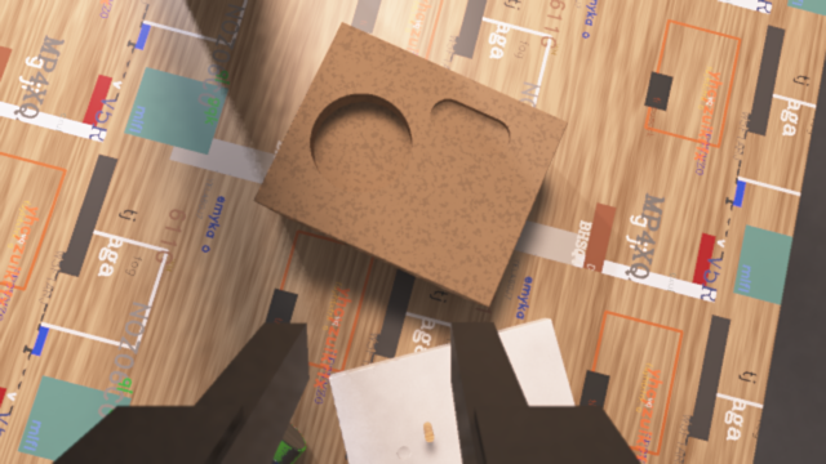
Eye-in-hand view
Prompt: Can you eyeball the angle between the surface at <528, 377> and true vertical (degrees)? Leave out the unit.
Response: 90

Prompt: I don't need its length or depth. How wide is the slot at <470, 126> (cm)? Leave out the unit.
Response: 2

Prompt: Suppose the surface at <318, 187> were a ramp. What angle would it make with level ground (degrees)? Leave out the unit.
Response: 0

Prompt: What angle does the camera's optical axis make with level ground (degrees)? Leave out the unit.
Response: 84

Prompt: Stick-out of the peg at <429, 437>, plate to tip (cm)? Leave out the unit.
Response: 2

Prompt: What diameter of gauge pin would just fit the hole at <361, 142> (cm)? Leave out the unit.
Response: 5

